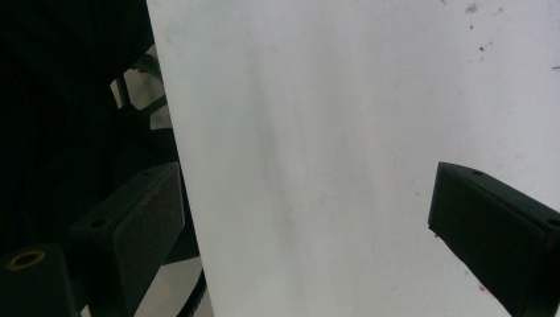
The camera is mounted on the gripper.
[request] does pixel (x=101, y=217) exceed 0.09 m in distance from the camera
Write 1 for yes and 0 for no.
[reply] 0
